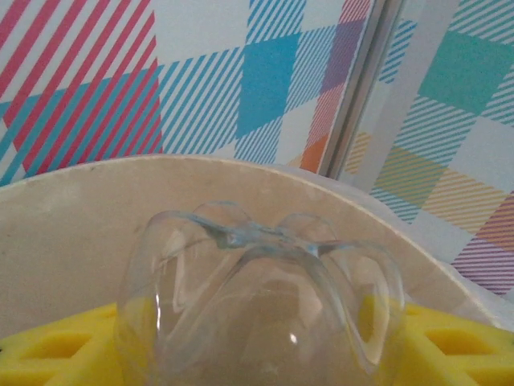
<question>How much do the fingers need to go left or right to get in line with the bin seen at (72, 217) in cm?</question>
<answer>Left by 9.8 cm.</answer>
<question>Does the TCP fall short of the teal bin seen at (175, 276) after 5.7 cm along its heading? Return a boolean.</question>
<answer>Teal bin not visible.</answer>
